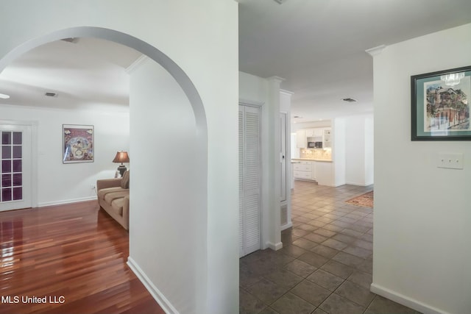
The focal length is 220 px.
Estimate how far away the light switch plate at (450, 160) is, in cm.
182.8
